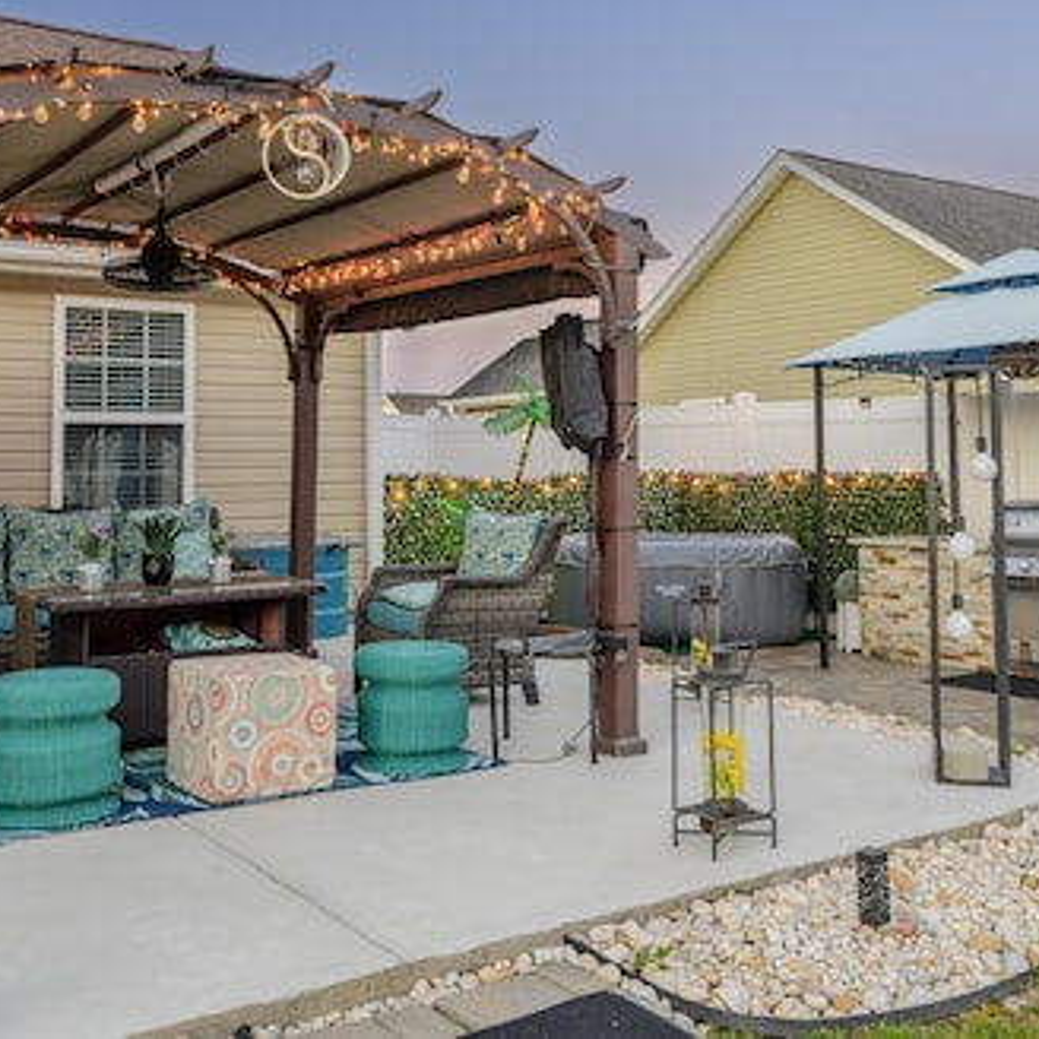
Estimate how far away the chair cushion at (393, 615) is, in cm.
648.4
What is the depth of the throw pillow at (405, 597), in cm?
657.0
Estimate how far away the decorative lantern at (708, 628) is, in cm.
460.2
